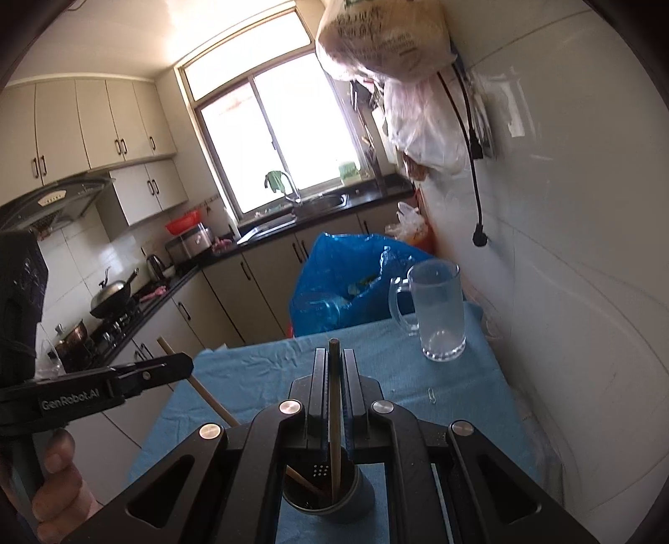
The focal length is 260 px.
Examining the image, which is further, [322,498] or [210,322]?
[210,322]

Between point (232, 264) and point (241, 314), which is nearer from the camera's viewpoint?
point (232, 264)

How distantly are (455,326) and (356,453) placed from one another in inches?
13.50

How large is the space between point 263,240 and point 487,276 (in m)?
1.211

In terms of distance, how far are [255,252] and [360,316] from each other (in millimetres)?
1080

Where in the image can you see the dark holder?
(330,498)

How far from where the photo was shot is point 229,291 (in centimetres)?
165.8

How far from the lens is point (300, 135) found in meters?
1.680

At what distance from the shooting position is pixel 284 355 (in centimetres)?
54.3

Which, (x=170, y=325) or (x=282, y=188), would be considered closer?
(x=170, y=325)

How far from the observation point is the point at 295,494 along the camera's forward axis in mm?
195

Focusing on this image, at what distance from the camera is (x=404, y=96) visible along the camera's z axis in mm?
423

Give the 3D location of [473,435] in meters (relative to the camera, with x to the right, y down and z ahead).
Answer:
(0.044, 0.044, 0.060)

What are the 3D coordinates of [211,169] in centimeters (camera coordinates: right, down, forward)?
(-95.9, -98.0, 176.6)

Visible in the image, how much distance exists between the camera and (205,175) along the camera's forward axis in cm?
178.2

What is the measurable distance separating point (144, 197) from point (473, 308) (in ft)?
6.549

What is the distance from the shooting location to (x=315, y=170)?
5.929ft

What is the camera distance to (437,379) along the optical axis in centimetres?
35.8
